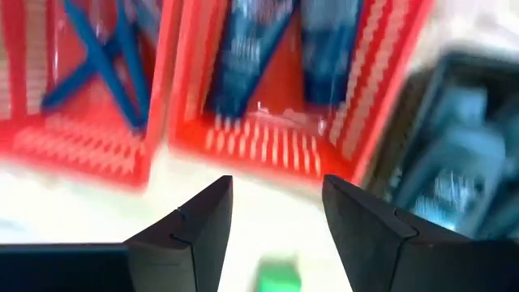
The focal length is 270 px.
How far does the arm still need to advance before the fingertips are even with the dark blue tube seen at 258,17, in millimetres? 90
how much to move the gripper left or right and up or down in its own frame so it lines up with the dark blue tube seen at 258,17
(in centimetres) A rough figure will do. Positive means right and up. (-1, 7)
